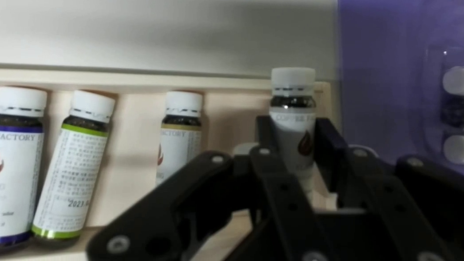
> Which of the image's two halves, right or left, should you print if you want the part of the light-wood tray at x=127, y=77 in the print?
left
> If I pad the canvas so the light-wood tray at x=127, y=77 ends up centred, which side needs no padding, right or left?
right
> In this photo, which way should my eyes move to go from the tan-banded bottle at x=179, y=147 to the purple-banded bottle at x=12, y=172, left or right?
left
